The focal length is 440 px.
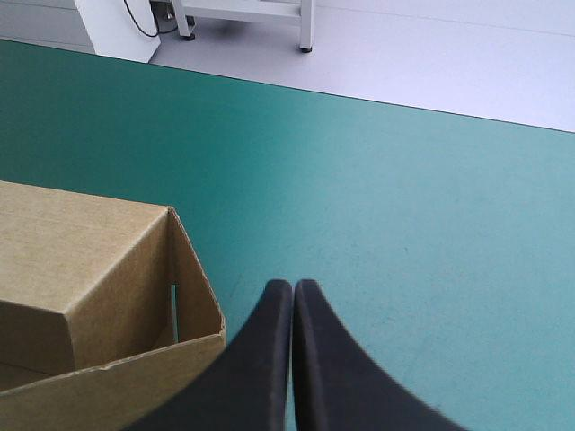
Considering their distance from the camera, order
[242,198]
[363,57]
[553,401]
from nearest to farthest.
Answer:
[553,401], [242,198], [363,57]

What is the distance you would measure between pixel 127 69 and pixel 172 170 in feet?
0.70

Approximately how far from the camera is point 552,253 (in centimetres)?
43.5

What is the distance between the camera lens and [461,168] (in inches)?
19.86

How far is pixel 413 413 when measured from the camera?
6.4 cm

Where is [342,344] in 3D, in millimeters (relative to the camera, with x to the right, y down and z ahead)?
(11, 29, 86)

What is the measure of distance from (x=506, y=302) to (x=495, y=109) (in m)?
1.07

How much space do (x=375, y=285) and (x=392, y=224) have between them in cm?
7.4

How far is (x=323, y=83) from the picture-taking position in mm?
1413

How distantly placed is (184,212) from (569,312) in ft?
1.23

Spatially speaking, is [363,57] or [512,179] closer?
[512,179]

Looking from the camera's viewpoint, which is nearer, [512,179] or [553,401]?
[553,401]

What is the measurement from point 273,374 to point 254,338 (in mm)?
13

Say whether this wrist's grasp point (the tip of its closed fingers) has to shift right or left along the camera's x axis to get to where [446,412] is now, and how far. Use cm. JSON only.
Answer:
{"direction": "right", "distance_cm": 12.3}

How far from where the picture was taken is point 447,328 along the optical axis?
38.9 cm

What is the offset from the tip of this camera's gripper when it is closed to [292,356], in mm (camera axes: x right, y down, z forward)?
(0, 6, -17)

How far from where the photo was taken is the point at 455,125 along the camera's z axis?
1.801ft

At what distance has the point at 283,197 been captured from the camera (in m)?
0.48

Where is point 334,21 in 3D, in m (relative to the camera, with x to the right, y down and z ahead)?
(0.177, -0.631, 1.628)

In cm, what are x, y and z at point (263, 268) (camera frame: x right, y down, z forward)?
(-2.2, 7.2, 42.7)

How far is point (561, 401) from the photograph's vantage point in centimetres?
35.2

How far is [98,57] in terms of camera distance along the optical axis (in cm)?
64.9

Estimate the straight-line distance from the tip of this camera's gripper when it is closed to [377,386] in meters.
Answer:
0.05

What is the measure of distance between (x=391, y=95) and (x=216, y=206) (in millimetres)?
1032

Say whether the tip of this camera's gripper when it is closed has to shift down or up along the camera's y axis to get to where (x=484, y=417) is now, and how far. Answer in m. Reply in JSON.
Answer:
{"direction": "down", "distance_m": 0.140}

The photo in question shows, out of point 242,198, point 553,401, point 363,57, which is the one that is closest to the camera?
point 553,401
